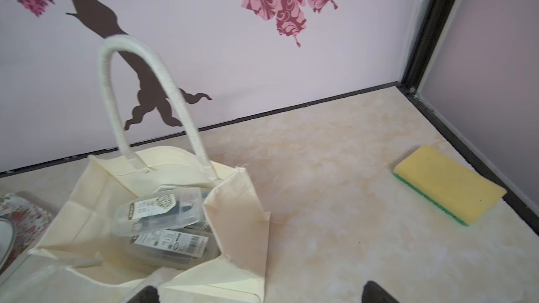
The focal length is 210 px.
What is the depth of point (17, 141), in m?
0.533
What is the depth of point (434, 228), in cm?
29.4
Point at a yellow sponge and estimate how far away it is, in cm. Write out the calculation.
Pixel: (449, 186)
Edges: (435, 204), (459, 163)
Apparent size = sqrt((459 - 435)^2 + (204 - 163)^2) = 48 px
Physical size: about 7.5 cm
Depth = focal length * physical size / apparent size = 210 * 7.5 / 48 = 32.8 cm
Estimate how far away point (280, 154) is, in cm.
42.8
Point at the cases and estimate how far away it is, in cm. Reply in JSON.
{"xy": [160, 209], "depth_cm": 27.1}
